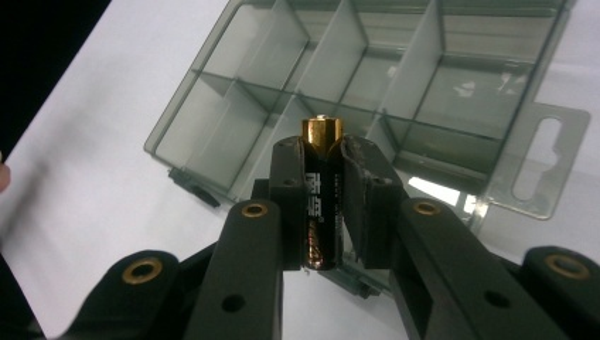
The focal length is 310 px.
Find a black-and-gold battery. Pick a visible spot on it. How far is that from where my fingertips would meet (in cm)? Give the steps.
Where the fingertips would meet: pixel (323, 187), depth: about 11.2 cm
Black-and-gold battery: pixel (321, 128), depth: about 9.5 cm
Ahead = object depth - fingertip depth = 9.5 - 11.2 = -1.7 cm
Right of the fingertips: about -0.2 cm
Down from the fingertips: about -1.9 cm
Distance = sqrt(ahead^2 + right^2 + down^2) = sqrt((-1.7)^2 + (-0.2)^2 + (-1.9)^2) = 2.6 cm
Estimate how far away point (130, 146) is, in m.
0.288
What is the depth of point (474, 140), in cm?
11.4
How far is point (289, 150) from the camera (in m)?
0.092
